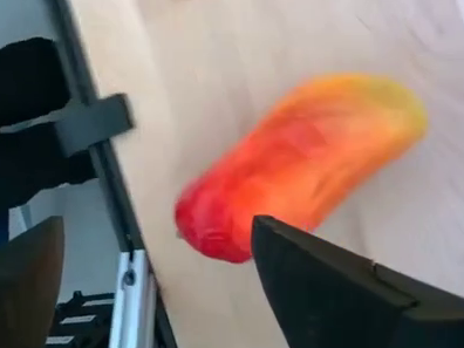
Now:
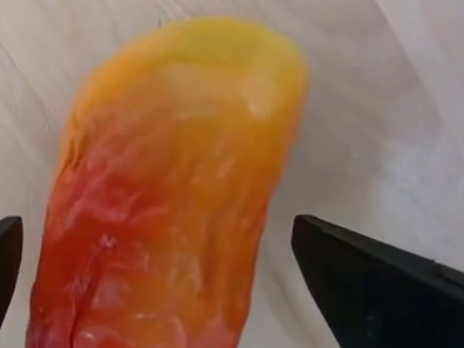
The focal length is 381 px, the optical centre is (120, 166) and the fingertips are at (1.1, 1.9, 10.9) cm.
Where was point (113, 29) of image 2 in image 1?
[306, 58]
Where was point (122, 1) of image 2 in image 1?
[318, 43]
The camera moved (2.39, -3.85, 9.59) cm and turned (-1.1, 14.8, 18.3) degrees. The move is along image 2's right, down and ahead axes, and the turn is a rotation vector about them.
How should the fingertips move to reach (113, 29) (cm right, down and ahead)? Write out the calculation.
Same point in image 1: (306, 58)
Lens distortion: small
Without the rotation = (306, 58) rotated by (1.1, -14.8, -18.3) degrees = (158, 24)
Shift in x = 158 - 113 = 45 px
Pixels from centre = 158 - 120 = 38 px
Depth = (focal length · move right - pixels from centre · move ahead) / shift = (381 · 2.39 - 38 · 9.59) / 45 = (910.59 - 364.42) / 45 = 546.17 / 45 = 12.1 cm
Right of the camera = (x - centre x) · depth / focal length = (113 - 120) · 12.1 / 381 = -0.2 cm
Down from the camera = (y - centre y) · depth / focal length = (29 - 166) · 12.1 / 381 = -4.4 cm
Offset = (right, down, depth) - fingertips = (-0.2, -4.4, 12.1) - (1.1, 1.9, 10.9) = (-1.3, -6.3, 1.2) cm
Between the fingers? no
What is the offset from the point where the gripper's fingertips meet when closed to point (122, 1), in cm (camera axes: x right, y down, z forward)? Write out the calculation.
Same point in image 1: (318, 43)
Lens distortion: too large to triangulate
Depth by eye ≈ 11.2 cm
Right of the camera = (x - centre x) · depth / focal length = (122 - 120) · 11.2 / 381 = 0.1 cm
Down from the camera = (y - centre y) · depth / focal length = (1 - 166) · 11.2 / 381 = -4.9 cm
Offset = (right, down, depth) - fingertips = (0.1, -4.9, 11.2) - (1.1, 1.9, 10.9) = (-1.0, -6.8, 0.3) cm
Between the fingers? no
